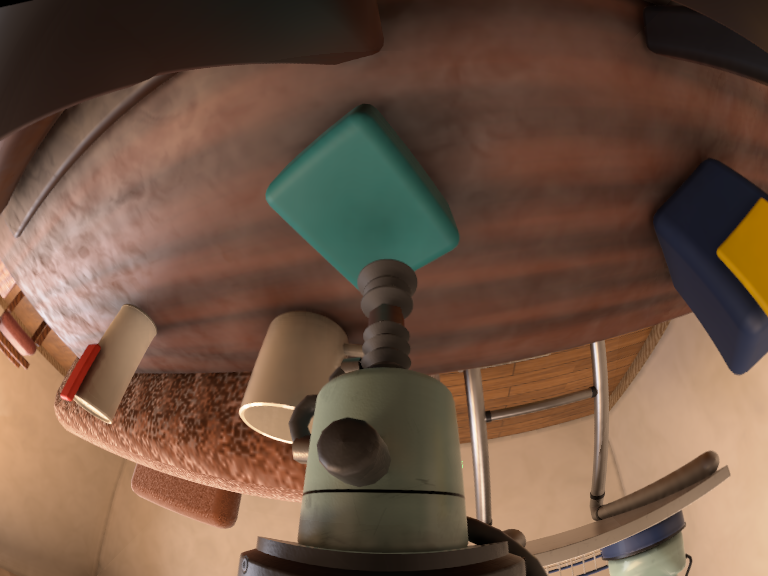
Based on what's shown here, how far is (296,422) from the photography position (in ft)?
0.268

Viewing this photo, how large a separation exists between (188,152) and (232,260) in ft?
0.312

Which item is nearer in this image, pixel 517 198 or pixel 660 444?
pixel 517 198

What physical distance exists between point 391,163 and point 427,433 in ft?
0.364

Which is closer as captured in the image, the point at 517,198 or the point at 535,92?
the point at 535,92

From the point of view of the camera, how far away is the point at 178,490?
1321 mm

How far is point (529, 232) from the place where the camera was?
0.204 m

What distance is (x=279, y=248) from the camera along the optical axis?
21.8 cm

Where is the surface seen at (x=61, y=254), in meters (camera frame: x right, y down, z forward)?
(-0.397, -0.041, 0.216)

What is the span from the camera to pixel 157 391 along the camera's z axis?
33.8 centimetres

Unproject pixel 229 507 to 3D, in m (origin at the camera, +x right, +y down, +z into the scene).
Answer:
(-0.910, 1.294, 1.280)

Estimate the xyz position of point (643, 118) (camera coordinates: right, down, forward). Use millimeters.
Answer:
(185, -121, 133)

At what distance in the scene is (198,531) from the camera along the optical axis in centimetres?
201.0

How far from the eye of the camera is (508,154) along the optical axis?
6.57 inches

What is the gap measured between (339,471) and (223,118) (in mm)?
199

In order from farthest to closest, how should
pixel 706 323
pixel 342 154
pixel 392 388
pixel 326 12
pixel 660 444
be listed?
pixel 660 444 > pixel 706 323 > pixel 342 154 > pixel 392 388 > pixel 326 12

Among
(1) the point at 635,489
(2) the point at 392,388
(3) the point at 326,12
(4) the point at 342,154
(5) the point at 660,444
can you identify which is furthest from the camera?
(1) the point at 635,489

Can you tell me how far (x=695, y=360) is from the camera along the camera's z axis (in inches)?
38.57

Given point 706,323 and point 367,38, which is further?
point 706,323

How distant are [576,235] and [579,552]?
44.6cm

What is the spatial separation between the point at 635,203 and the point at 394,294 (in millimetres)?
223

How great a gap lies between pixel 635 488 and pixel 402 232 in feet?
9.258

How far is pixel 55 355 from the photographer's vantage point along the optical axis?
200.3 cm
